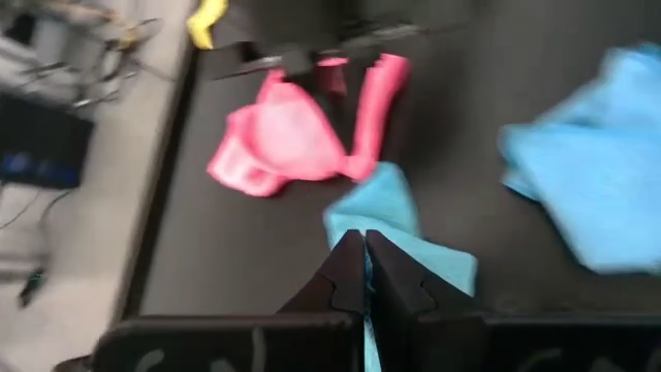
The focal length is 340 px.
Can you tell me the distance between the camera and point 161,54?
2.014 m

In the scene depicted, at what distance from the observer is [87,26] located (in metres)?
2.404

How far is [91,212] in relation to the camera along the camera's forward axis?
6.722 ft

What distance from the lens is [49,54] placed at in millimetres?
2432

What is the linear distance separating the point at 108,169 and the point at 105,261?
56.1 centimetres

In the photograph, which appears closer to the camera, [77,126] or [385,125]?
[385,125]

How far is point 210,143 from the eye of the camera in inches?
18.77

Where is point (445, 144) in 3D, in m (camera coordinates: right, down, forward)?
(0.110, -0.044, 0.328)

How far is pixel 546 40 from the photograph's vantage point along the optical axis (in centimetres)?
30.3

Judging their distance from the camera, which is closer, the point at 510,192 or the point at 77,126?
the point at 510,192

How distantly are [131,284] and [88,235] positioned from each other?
1.967m

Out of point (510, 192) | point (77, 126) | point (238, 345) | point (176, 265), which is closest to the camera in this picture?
point (238, 345)

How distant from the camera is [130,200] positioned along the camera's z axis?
74.57 inches

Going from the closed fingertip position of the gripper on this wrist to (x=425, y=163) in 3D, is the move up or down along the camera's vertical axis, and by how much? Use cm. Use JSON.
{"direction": "up", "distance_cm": 4.5}

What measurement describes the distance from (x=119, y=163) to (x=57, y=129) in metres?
0.429

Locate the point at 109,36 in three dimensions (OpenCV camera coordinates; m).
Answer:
(-1.561, -1.067, 2.310)

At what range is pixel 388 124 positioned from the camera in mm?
358

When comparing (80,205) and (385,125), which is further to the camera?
(80,205)

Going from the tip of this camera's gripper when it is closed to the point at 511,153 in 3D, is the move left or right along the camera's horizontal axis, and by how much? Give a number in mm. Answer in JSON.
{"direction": "right", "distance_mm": 135}

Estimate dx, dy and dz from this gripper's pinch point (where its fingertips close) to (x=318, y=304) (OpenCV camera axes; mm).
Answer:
(-13, 2, -49)

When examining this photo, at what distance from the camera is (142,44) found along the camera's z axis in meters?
2.130

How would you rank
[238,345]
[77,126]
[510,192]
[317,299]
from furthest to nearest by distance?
[77,126]
[510,192]
[317,299]
[238,345]

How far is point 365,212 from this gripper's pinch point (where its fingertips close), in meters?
0.232

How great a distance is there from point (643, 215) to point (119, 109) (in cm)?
251.7

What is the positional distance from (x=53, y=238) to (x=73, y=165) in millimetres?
524

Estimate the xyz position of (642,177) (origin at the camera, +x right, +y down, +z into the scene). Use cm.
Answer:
(20.8, -0.8, 22.2)

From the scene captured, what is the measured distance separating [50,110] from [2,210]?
0.966m
